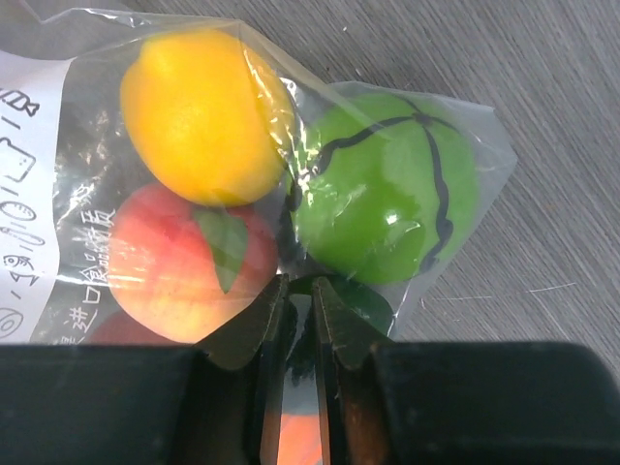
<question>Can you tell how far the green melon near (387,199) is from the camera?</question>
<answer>5.5 inches</answer>
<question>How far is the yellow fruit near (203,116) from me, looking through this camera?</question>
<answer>5.4 inches</answer>
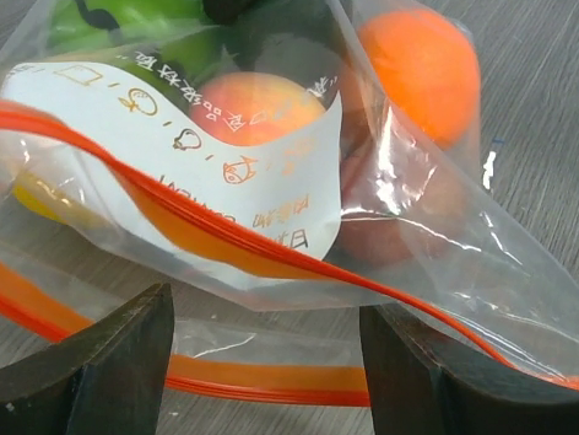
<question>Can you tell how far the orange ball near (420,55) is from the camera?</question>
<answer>8.9 inches</answer>
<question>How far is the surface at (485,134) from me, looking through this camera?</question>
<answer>12.2 inches</answer>
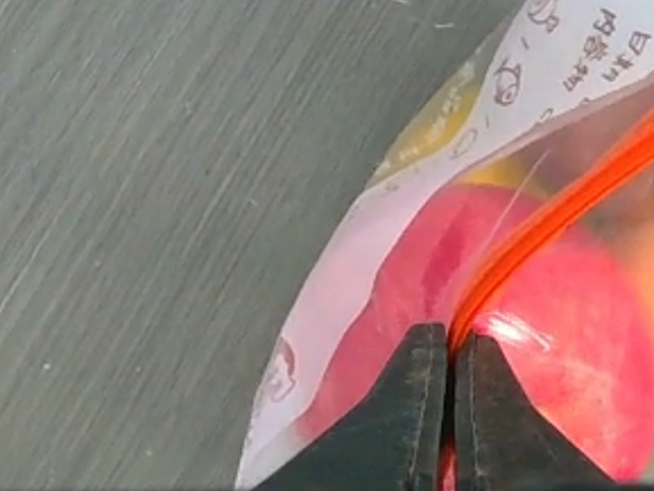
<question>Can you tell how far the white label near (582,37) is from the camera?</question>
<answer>6.5 inches</answer>
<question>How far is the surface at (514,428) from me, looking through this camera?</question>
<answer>3.8 inches</answer>
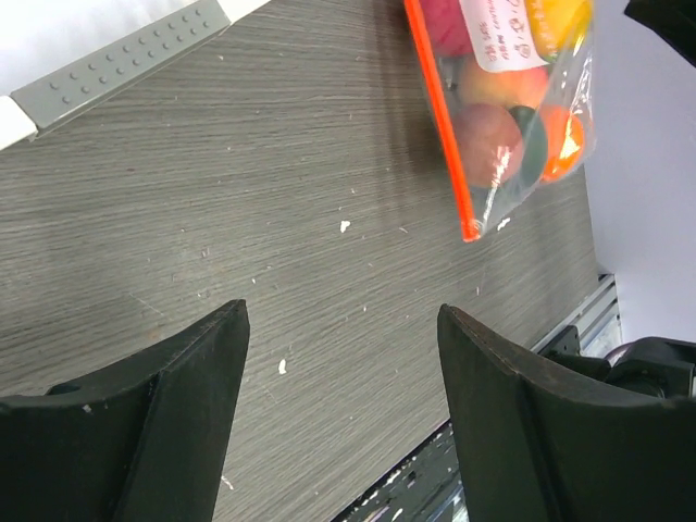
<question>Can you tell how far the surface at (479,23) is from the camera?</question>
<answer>12.2 inches</answer>
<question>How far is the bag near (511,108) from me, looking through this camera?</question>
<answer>13.0 inches</answer>
